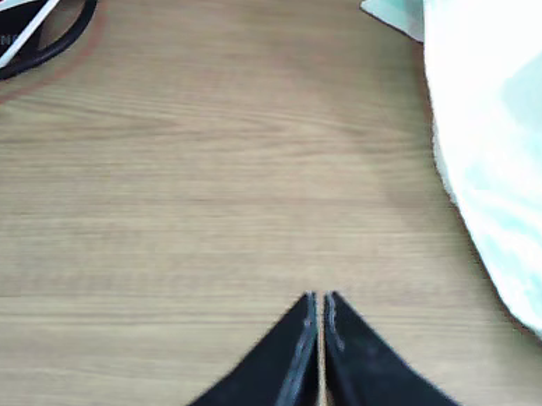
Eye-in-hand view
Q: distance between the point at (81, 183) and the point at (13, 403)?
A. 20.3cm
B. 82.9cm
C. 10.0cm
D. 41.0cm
C.
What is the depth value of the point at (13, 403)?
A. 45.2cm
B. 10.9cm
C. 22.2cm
C.
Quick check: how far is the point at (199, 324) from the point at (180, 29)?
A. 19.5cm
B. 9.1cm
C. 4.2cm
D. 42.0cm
A.
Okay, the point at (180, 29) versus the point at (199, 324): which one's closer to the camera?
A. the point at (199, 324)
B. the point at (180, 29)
A.
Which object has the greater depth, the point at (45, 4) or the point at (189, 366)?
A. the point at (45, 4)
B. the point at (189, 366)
A.
